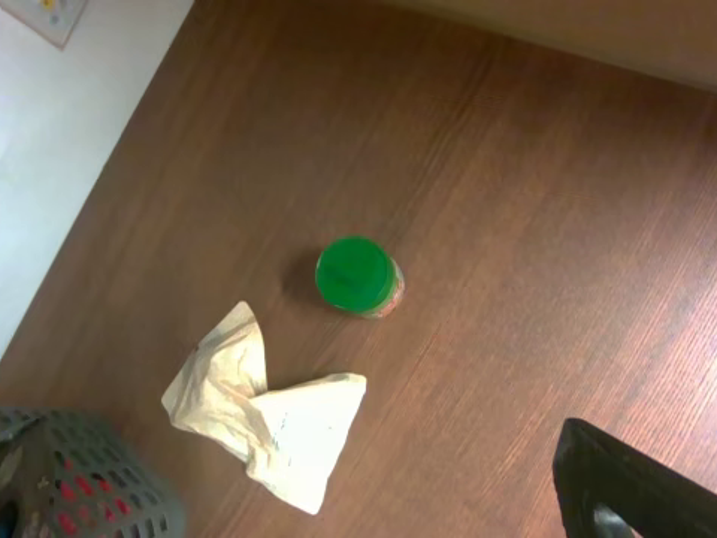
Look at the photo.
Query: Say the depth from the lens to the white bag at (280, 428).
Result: 17.9 inches
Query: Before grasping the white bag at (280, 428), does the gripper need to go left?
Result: yep
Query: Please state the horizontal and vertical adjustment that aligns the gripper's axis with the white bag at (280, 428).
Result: 1.1 inches left / 10.0 inches down
